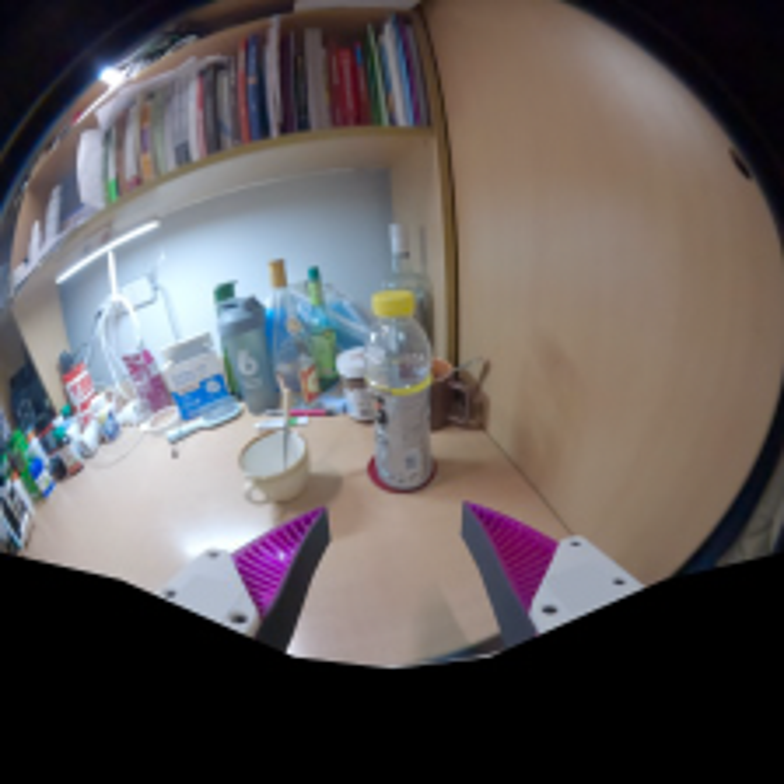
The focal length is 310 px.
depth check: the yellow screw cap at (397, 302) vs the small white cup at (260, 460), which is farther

Between the yellow screw cap at (397, 302) and the small white cup at (260, 460), the more distant from the lens is the small white cup.

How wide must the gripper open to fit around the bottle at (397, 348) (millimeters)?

The bottle at (397, 348) is roughly 60 mm across.

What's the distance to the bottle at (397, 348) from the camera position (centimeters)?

From where the picture was taken, the bottle at (397, 348) is about 30.1 cm away.

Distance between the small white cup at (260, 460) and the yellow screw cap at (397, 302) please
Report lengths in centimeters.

The distance from the small white cup at (260, 460) to the yellow screw cap at (397, 302) is 28.0 cm.

